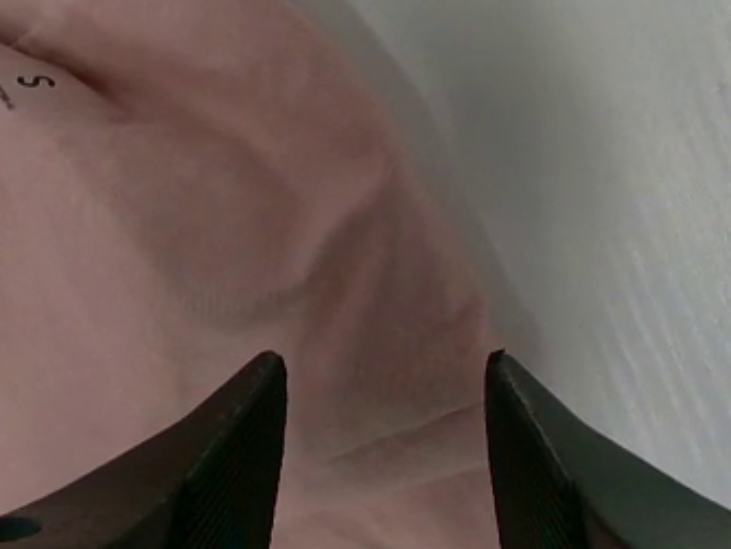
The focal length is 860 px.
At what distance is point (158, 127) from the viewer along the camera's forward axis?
0.18 meters

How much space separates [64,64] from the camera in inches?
7.32

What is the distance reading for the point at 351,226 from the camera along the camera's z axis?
17.5cm

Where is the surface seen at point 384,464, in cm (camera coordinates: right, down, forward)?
(0.4, 4.1, 18.6)

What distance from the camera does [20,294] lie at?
0.666 feet

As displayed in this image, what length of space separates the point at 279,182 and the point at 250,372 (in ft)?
0.18

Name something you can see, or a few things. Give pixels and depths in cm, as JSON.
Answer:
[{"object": "pink cloth", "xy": [14, 246], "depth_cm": 19.7}]

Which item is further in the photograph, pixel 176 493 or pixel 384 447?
pixel 384 447

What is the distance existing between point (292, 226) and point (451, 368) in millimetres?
44

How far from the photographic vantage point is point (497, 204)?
0.566 ft

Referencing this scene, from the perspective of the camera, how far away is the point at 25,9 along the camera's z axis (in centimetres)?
18.6

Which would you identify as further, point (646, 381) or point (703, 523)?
point (646, 381)

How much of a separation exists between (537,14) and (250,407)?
0.10 m

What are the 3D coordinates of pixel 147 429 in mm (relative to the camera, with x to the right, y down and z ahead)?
(-49, 35, 196)

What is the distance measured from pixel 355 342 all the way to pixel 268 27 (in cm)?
6.6

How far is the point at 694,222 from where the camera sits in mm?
162

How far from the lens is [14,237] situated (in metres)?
0.20

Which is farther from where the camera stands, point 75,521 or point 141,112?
point 141,112
